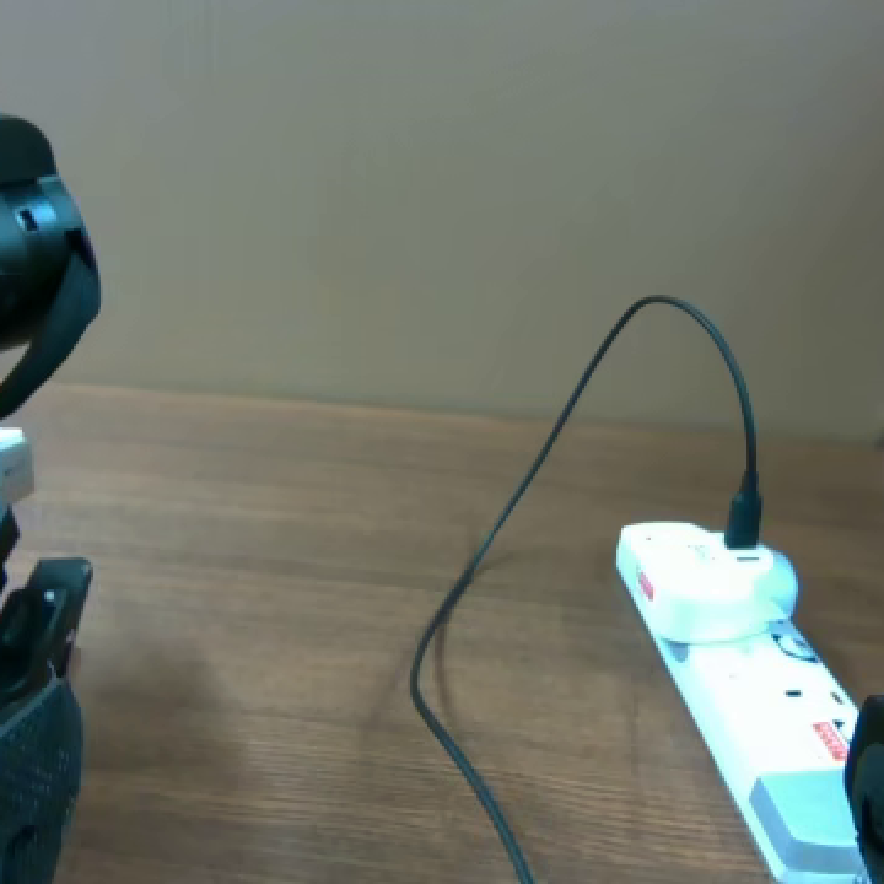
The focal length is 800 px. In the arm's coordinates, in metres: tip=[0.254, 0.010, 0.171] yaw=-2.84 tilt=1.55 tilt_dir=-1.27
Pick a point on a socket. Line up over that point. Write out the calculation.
Socket: pixel (767, 723)
Where the gripper would land: below the image
Gap right in the image ≈ 0.130 m
Gap up in the image ≈ 0.168 m
Image right, in the arm's axes = (cos(yaw), sin(yaw)) = (cos(-2.84), sin(-2.84)) = (-0.955, -0.297)
Image up, in the arm's axes = (-sin(yaw), cos(yaw)) = (0.297, -0.955)
Move = gap right × image right + gap up × image up = 0.130 × (-0.955, -0.297) + 0.168 × (0.297, -0.955) = (-0.074, -0.199) m
New position = tip + move = (0.254, 0.010) + (-0.074, -0.199) = (0.180, -0.189) m
Distance to move = √((-0.074)² + (-0.199)²) = 0.212 m
Lined up already (within 0.02 m)? 0.212 ≥ 0.02, so no
